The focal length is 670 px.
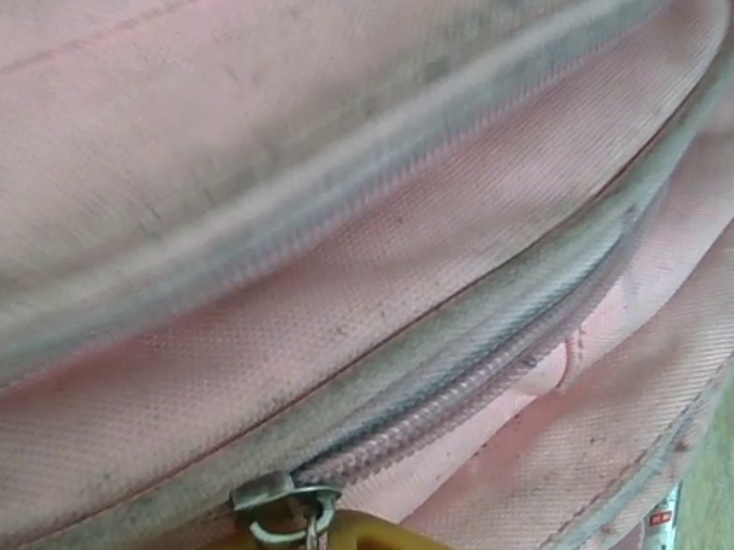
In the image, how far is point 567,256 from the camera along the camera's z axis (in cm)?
10.3

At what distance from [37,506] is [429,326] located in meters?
0.05

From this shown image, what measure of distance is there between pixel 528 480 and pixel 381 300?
0.05 m

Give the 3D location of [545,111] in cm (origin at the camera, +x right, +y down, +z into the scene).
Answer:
(2.7, -2.5, 10.7)

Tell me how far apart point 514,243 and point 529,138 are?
1.7 cm

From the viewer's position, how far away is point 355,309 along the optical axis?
88 mm

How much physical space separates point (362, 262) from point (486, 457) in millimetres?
49

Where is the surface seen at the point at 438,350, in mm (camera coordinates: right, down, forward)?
(10, 10, 92)

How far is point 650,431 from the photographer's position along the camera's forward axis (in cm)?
12.9

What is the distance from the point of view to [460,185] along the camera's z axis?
99mm

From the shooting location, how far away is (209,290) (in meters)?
0.08

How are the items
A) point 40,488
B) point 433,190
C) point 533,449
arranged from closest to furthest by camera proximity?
point 40,488 → point 433,190 → point 533,449

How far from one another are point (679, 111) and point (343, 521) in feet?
0.30

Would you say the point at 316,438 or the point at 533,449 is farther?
the point at 533,449

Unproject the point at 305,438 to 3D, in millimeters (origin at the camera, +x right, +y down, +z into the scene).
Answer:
(-7, 20, 81)

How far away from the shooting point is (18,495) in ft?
0.23

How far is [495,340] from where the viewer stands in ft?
0.32

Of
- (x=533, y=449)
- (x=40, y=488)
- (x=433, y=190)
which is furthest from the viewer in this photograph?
(x=533, y=449)

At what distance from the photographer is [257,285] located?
86 millimetres

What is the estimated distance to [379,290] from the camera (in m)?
0.09

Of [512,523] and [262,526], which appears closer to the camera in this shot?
[262,526]

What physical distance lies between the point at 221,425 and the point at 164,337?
0.01 m
